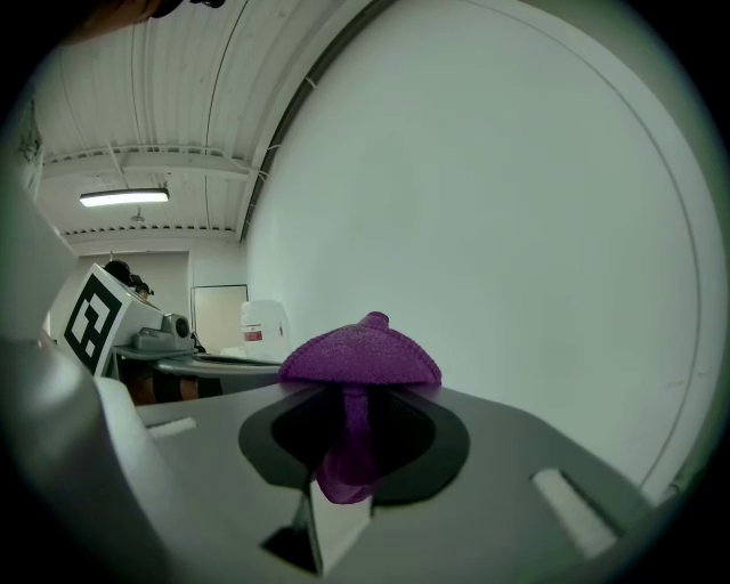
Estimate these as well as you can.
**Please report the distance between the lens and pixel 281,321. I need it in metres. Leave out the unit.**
1.115

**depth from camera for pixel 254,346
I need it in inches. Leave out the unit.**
37.8

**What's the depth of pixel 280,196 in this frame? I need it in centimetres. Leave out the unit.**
113.1

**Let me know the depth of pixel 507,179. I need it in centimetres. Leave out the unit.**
21.7

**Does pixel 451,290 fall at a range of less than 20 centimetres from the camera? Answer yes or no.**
no

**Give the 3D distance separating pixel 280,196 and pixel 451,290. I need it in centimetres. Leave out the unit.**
134.5

